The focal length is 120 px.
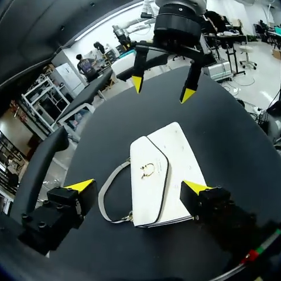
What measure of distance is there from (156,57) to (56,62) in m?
4.84

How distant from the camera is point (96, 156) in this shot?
1.431ft

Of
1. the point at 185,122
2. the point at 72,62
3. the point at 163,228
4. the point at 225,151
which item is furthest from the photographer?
the point at 72,62

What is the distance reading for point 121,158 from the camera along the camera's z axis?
36.7 centimetres

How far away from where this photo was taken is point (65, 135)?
41.48 inches

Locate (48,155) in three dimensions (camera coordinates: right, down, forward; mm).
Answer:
(-751, 126, 810)

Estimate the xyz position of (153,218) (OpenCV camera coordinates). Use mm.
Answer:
(20, 117, 159)

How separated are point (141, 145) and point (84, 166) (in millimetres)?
276

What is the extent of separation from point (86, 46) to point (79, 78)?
4.937 ft

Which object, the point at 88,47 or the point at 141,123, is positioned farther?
the point at 88,47

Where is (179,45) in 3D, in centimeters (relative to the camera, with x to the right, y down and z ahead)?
(7.1, -16.7, 16.2)

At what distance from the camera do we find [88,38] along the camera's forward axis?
3414 mm

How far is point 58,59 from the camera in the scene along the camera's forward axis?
3397 mm

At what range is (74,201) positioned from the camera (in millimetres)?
67

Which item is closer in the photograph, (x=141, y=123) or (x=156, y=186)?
(x=156, y=186)

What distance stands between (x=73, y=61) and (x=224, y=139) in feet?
17.96

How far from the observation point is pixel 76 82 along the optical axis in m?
3.78

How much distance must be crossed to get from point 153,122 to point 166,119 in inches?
1.81

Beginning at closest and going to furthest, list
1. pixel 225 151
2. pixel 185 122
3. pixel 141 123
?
pixel 225 151 → pixel 185 122 → pixel 141 123

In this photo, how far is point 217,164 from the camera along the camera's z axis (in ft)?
0.72

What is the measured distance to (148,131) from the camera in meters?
0.39

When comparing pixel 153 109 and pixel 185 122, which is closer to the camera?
pixel 185 122

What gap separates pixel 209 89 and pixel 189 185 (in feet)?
1.39
